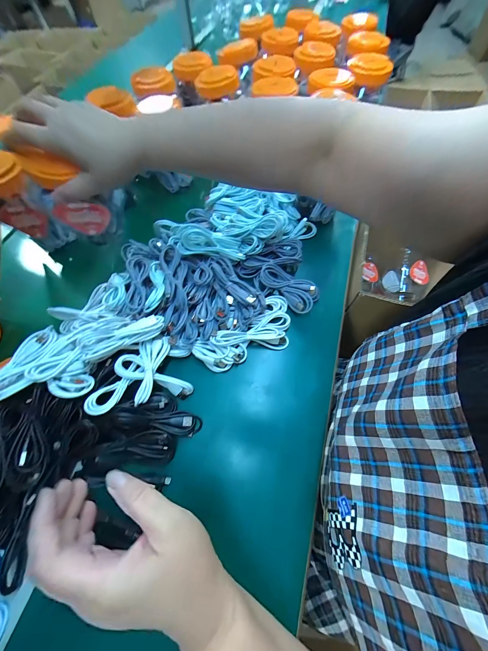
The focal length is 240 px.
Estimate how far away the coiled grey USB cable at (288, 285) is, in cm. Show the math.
Endpoints: (259, 270), (314, 304)
Actual size ≈ 11.1 cm
Apparent size = √((314 − 259)² + (304 − 270)²) = 65 px
Distance from the camera = focal length × actual size ÷ apparent size = 240 × 11.1 ÷ 65 = 41.0 cm
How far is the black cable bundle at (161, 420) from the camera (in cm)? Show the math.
Endpoints: (109, 418), (201, 425)
Actual size ≈ 12.7 cm
Apparent size = √((201 − 109)² + (425 − 418)²) = 92 px
Distance from the camera = focal length × actual size ÷ apparent size = 240 × 12.7 ÷ 92 = 33.1 cm
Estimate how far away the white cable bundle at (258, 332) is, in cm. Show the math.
Endpoints: (213, 340), (288, 340)
Actual size ≈ 12.7 cm
Apparent size = 288 − 213 = 75 px
Distance from the camera = focal length × actual size ÷ apparent size = 240 × 12.7 ÷ 75 = 40.6 cm
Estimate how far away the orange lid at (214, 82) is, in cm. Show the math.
Endpoints: (194, 82), (239, 82)
Actual size ≈ 9.4 cm
Apparent size = 239 − 194 = 45 px
Distance from the camera = focal length × actual size ÷ apparent size = 240 × 9.4 ÷ 45 = 50.1 cm
